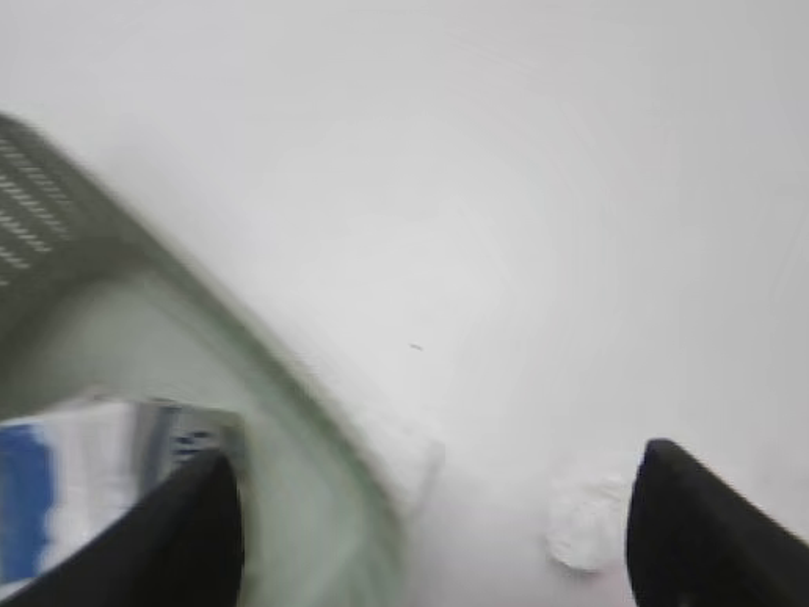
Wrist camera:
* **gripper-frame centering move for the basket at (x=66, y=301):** Left: 163 mm / down: 51 mm
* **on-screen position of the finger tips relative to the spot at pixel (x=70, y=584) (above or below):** Above
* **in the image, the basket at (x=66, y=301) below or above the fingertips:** Above
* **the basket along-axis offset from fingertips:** 228 mm
